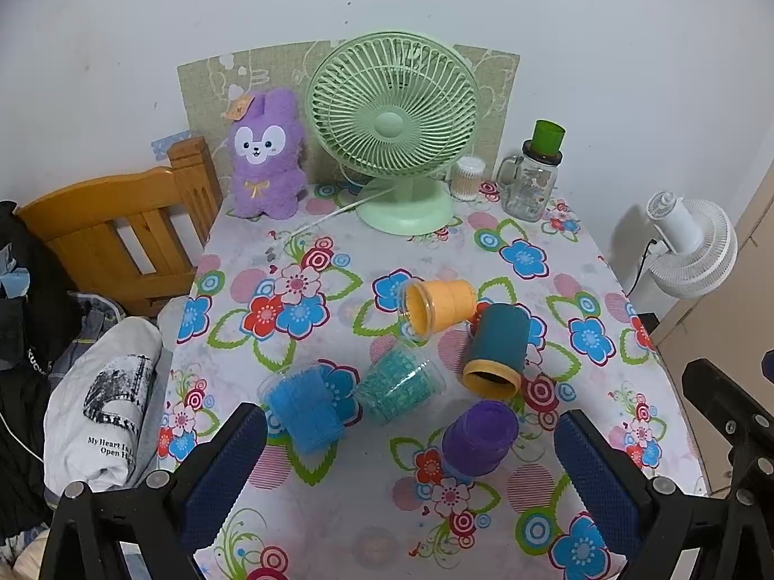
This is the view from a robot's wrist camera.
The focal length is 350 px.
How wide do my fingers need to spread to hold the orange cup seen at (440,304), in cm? 6 centimeters.
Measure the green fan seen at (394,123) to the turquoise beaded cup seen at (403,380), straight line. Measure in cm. 29 centimeters.
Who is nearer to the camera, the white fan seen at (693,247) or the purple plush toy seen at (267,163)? The purple plush toy.
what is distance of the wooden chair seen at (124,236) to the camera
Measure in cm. 60 centimeters.
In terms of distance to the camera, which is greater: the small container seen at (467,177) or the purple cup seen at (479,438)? The small container.
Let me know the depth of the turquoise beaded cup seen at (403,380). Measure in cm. 34 centimeters.
